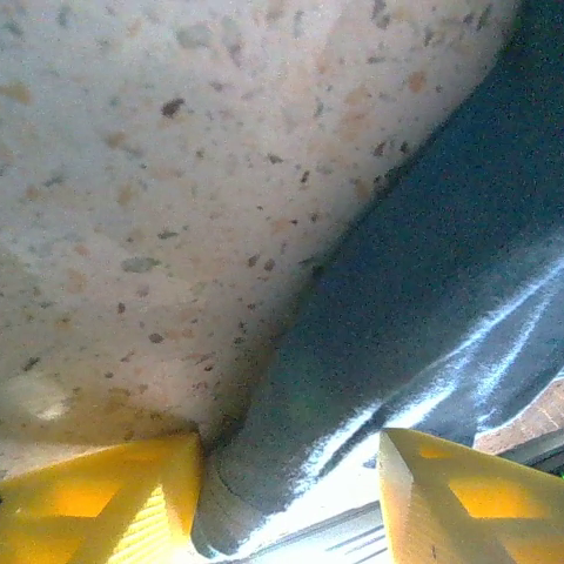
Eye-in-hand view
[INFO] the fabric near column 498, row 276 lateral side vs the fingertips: right
